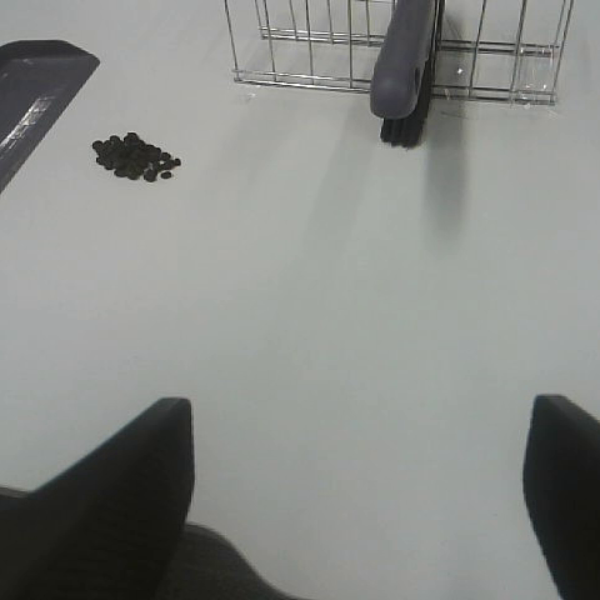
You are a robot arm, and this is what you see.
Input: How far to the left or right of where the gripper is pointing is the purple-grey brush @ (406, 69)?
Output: It comes to 3.4 centimetres to the right.
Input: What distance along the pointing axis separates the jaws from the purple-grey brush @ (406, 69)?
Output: 27.8 centimetres along the approach axis.
